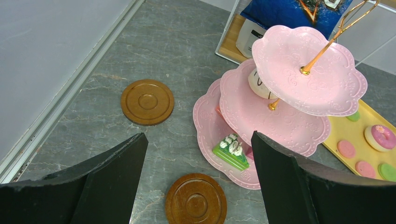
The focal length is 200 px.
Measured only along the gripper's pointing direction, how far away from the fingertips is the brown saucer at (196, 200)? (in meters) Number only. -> 0.025
